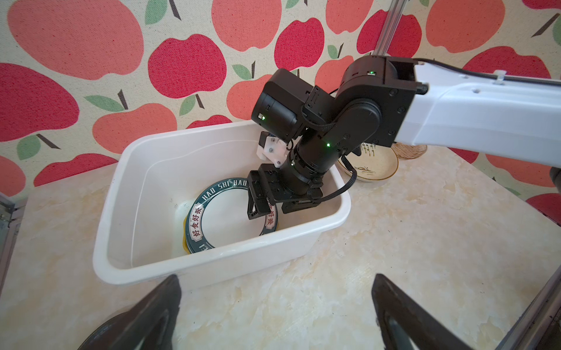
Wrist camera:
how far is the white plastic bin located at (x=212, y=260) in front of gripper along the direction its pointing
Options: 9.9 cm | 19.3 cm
9.9 cm
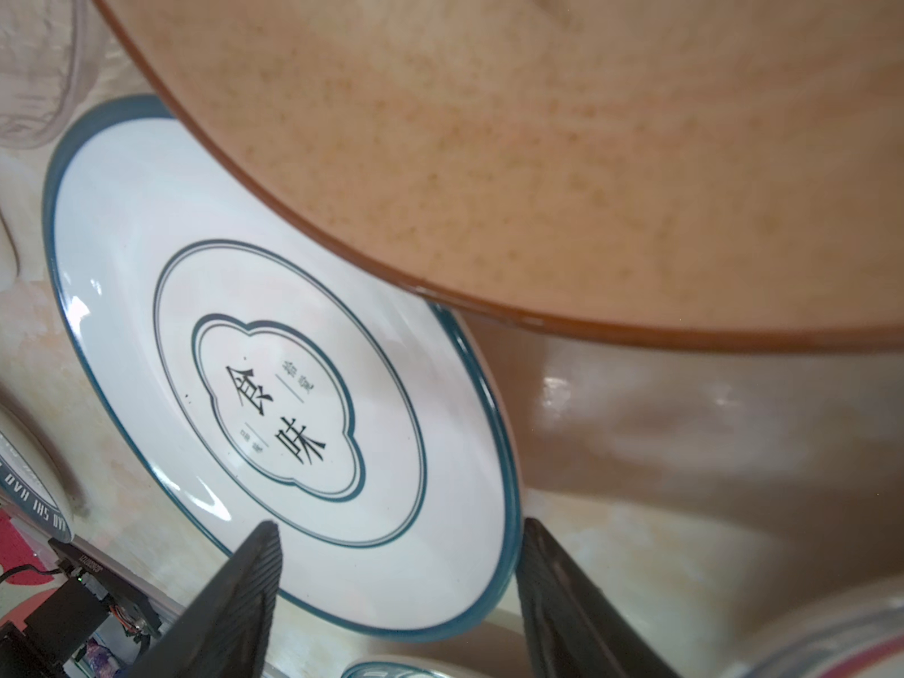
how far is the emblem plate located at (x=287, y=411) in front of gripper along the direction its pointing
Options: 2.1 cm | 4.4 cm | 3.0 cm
4.4 cm
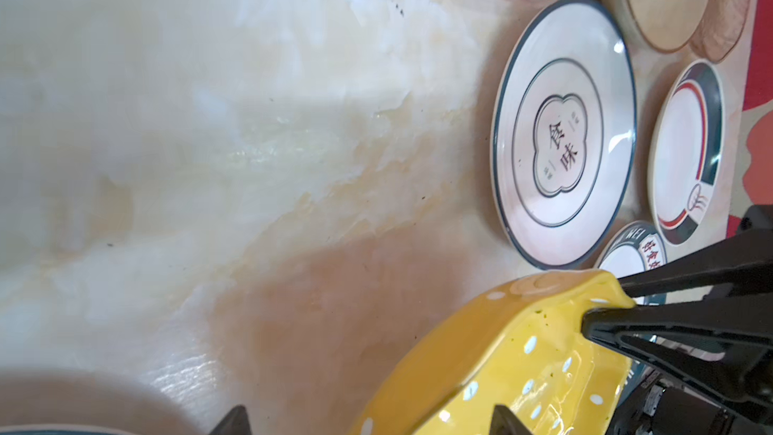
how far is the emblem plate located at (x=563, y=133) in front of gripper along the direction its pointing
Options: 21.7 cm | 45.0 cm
21.7 cm
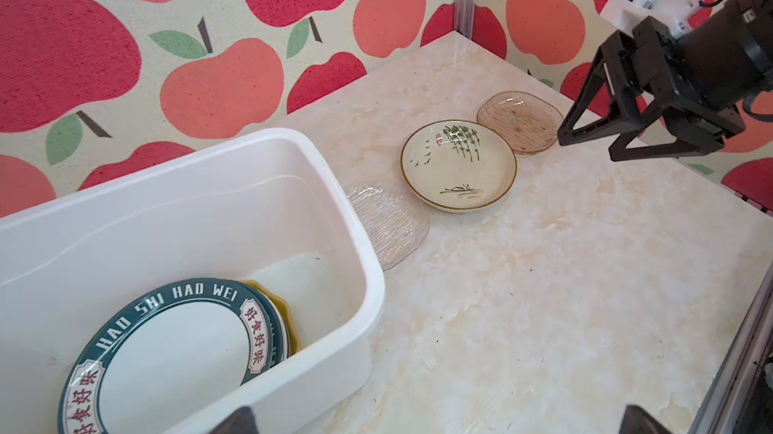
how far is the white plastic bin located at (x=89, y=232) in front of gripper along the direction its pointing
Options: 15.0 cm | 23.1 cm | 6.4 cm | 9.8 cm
23.1 cm
